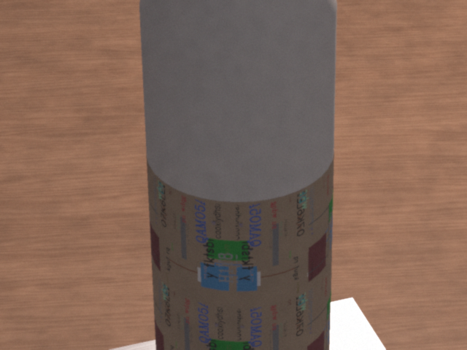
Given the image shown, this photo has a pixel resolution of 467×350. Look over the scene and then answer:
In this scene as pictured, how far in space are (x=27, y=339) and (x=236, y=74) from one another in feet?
5.179

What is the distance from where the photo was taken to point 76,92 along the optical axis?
9.216 feet

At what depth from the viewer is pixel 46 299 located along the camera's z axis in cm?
234.2

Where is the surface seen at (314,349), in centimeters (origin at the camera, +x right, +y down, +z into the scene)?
(3.9, 8.5, 84.0)

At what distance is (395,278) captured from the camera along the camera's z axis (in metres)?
2.370

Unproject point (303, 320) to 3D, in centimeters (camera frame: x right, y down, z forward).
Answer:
(3.3, 6.9, 82.2)

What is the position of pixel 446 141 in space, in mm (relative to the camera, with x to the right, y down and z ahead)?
(330, -53, 2669)

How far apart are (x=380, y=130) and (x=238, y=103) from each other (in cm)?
196.6

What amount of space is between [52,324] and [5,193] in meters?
0.333

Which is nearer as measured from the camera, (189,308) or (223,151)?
(223,151)

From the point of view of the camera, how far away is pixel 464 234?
8.061 feet

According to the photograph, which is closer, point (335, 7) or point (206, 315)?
point (335, 7)

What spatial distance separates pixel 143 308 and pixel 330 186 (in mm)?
1535

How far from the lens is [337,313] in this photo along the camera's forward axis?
0.955 metres

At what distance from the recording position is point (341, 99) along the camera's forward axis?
2.779 metres

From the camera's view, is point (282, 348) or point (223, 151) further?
point (282, 348)

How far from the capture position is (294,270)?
0.802m

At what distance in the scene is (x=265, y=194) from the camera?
0.771 m

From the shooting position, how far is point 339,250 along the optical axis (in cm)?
242.8

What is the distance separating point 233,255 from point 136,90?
203.8cm

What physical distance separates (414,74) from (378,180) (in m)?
0.331
